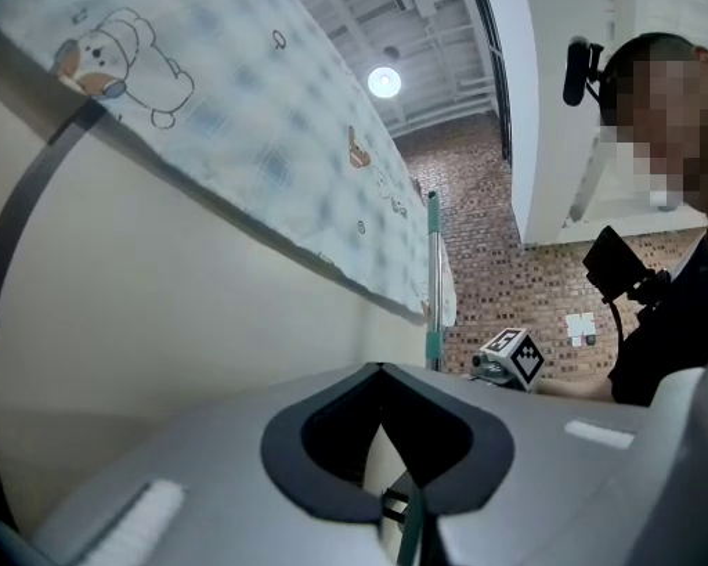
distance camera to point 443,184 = 266 cm
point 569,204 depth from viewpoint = 110 cm
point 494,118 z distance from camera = 248 cm
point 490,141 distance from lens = 242 cm
